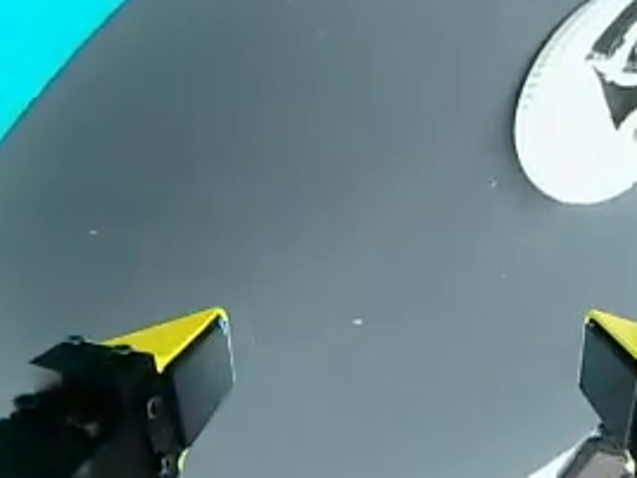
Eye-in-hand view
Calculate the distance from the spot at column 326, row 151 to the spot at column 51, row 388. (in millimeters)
227
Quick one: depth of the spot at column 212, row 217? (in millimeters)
302
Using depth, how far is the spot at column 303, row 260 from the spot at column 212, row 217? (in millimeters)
61
